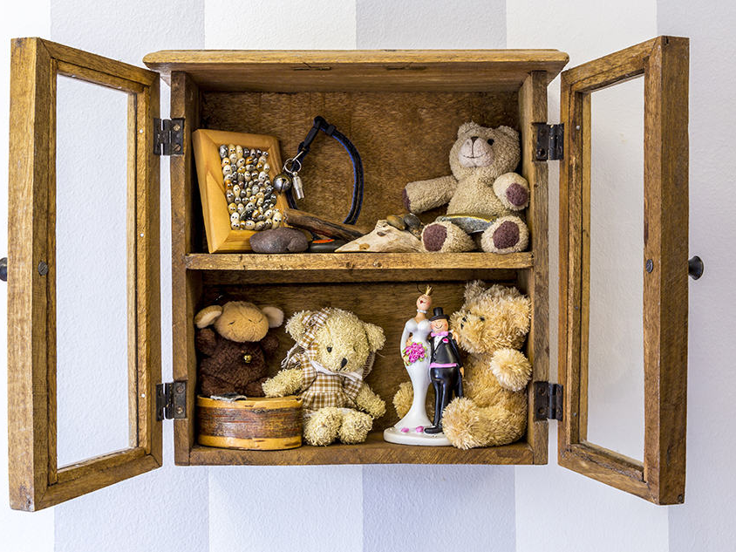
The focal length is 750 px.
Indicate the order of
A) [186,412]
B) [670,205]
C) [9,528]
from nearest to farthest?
[670,205], [186,412], [9,528]

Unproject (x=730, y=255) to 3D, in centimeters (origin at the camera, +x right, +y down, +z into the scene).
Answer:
(62, -3, 131)

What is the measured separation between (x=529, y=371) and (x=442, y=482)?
341 mm

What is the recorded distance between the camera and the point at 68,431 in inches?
39.6

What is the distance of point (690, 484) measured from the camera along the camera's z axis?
4.28 feet

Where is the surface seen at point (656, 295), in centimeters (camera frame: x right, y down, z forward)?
(35, 2, 91)

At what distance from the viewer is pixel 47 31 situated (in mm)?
1313

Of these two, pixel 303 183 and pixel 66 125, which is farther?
pixel 303 183

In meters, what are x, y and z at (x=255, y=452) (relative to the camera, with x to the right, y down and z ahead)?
(-0.16, 0.25, 1.09)

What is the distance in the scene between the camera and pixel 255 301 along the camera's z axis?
1.26 m

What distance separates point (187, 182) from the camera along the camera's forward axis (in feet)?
3.64

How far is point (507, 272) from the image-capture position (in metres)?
1.25

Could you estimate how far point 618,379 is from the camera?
4.12 ft

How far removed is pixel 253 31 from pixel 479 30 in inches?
15.6

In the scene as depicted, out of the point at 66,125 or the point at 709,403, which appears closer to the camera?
the point at 66,125

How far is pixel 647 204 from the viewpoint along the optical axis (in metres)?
0.93

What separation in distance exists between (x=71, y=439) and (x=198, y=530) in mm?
408

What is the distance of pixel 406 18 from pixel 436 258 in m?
0.49

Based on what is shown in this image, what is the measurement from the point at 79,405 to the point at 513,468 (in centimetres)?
73

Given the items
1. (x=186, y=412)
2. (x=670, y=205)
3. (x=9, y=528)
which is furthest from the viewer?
(x=9, y=528)

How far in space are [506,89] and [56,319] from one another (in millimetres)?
766

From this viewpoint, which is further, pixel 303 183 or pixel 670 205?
pixel 303 183

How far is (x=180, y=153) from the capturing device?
110 centimetres
